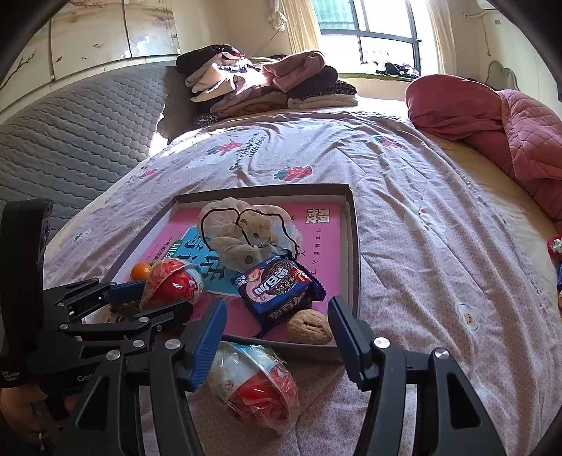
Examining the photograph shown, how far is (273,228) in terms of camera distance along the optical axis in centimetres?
22.9

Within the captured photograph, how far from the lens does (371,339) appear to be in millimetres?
78

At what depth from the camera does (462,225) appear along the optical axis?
211 mm

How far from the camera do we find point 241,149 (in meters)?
0.53

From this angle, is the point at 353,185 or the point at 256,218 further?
the point at 353,185

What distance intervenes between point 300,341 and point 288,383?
1.40 inches

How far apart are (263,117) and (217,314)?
866 mm

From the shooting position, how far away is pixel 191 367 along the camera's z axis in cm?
6.7

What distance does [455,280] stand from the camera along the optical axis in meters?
0.16

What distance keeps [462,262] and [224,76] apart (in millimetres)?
1391

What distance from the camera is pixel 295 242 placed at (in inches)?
8.79

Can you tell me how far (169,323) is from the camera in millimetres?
134

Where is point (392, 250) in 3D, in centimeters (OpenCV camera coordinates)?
(12.8, 0.5, 21.9)

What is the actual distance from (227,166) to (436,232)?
443 millimetres

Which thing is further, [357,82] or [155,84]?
[357,82]

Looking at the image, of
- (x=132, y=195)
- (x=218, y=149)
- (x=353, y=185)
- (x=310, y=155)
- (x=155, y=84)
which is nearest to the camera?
(x=353, y=185)

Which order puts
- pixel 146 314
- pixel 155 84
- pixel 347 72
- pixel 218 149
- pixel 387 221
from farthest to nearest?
pixel 347 72 → pixel 155 84 → pixel 218 149 → pixel 387 221 → pixel 146 314

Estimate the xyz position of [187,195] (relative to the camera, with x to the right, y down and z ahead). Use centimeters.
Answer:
(-16.4, -9.0, 35.6)

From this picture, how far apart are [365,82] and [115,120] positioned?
102.05 inches

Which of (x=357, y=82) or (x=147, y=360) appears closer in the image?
(x=147, y=360)

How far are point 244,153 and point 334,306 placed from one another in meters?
0.50

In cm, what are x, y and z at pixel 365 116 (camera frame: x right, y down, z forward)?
(31.1, -46.7, 63.2)

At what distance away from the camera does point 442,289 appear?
158 millimetres
